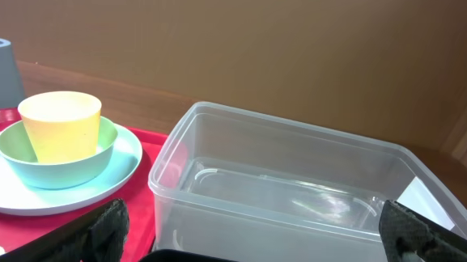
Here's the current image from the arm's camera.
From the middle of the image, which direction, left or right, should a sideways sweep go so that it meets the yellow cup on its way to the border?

left

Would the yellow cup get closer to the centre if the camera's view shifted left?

yes

